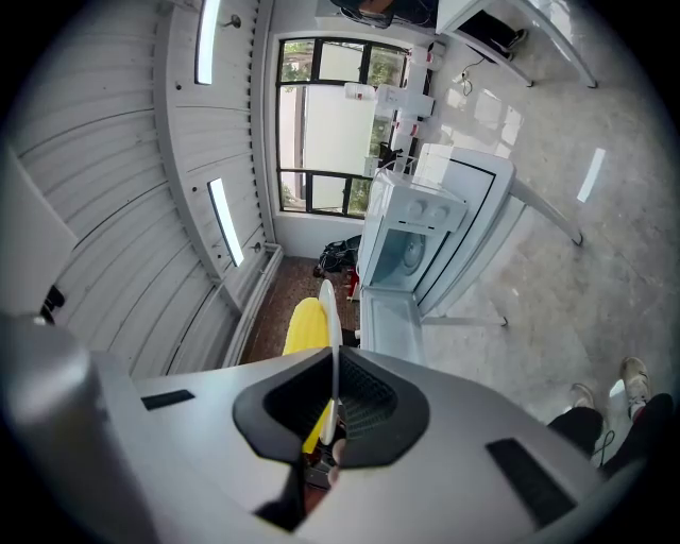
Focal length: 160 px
**Which is nearer in depth, the point at 327,140 or the point at 451,222?**
Weighing the point at 327,140 against the point at 451,222 for camera distance, the nearer is the point at 451,222.

**The point at 398,158 vs the point at 322,251: is the first one nearer the camera?**
Yes

**What is the depth value of the point at 266,172?**
The distance between the lens and the point at 266,172 is 2.77 m.

**From the point at 451,222, how far is the point at 266,172?**
The point at 266,172 lies at a distance from the point at 451,222 of about 3.49 m.

